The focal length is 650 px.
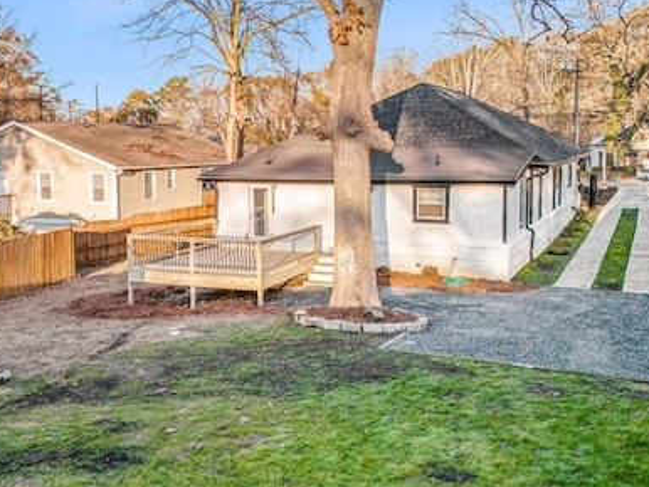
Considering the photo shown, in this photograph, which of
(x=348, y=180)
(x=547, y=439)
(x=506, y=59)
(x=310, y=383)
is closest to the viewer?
(x=547, y=439)

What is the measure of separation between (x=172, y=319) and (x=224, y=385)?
474cm

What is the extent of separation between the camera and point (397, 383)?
7.76 meters

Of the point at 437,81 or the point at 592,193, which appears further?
the point at 437,81

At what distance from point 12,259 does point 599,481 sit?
45.9 feet

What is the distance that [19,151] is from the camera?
88.8ft

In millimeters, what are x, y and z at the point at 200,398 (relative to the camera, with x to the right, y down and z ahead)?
(-1369, 1708, 7222)

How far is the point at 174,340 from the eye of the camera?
34.3 feet

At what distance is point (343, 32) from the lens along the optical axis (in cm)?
1038

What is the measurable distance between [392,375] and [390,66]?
52257 mm

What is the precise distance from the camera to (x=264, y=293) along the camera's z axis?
14241 millimetres

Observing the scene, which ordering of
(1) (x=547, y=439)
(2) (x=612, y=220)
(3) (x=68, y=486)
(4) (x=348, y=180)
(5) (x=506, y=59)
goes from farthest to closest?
1. (5) (x=506, y=59)
2. (2) (x=612, y=220)
3. (4) (x=348, y=180)
4. (1) (x=547, y=439)
5. (3) (x=68, y=486)

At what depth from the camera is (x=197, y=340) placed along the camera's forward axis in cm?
1038

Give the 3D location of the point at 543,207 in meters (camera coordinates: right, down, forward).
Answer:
(6.65, -1.13, 20.28)

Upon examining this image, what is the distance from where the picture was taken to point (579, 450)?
5783mm

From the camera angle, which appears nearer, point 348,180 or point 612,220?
point 348,180

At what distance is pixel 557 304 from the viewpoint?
12931 mm

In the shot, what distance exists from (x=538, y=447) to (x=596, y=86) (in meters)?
48.3

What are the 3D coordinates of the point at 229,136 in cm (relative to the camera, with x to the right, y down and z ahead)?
(-408, -458, 2749)

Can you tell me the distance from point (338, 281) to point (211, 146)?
83.2 feet

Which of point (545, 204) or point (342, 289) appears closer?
point (342, 289)

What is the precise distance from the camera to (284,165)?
1804 centimetres

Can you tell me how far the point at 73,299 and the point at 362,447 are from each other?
10.8 m
